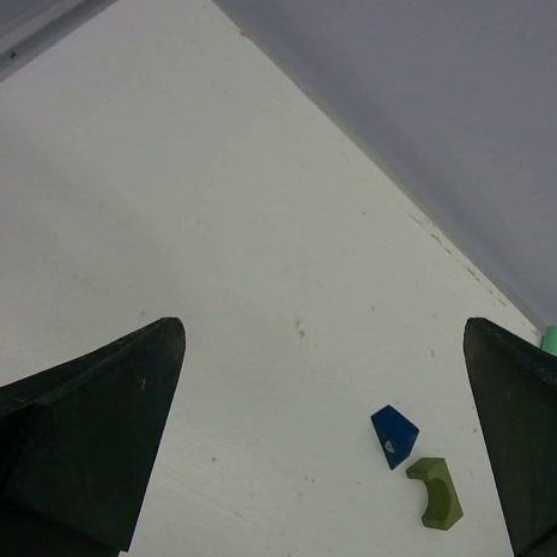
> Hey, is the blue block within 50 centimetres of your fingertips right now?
Yes.
